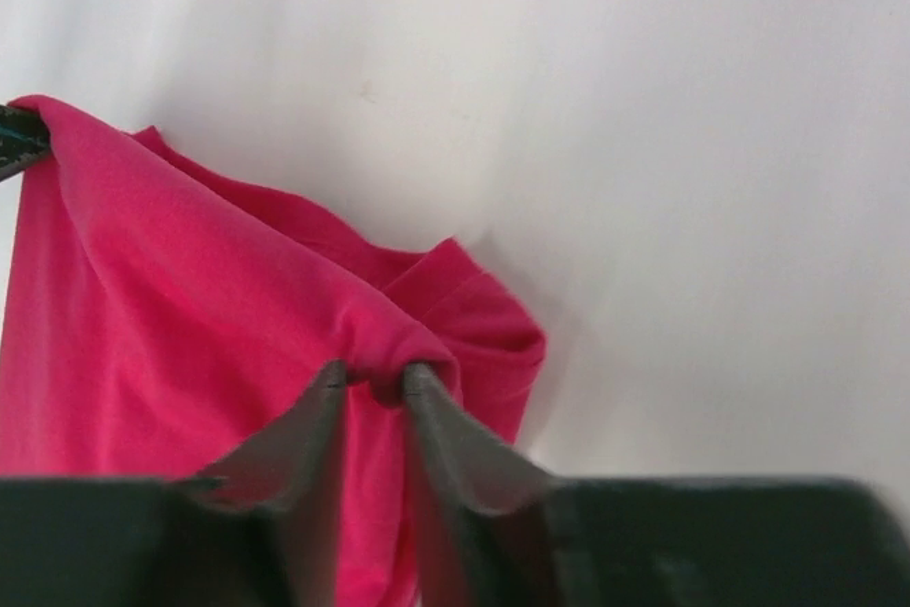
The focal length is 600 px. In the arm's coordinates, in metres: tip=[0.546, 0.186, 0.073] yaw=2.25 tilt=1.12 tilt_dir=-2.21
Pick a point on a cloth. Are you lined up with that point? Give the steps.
Cloth: at (200, 286)
Spot straight below the gripper: (375, 372)
Error right in the image ≈ -0.061 m
Error up in the image ≈ 0.028 m
Image right, in the arm's axes = (cos(yaw), sin(yaw)) = (cos(2.25), sin(2.25)) = (-0.628, 0.778)
Image up, in the arm's axes = (-sin(yaw), cos(yaw)) = (-0.778, -0.628)
Move = error right × image right + error up × image up = -0.061 × (-0.628, 0.778) + 0.028 × (-0.778, -0.628) = (0.017, -0.065) m
Goal = tip + move = (0.546, 0.186) + (0.017, -0.065) = (0.563, 0.121) m
Distance to move = √(0.017² + (-0.065)²) = 0.067 m
Lined up (within 0.02 m)? 0.067 ≥ 0.02, so no
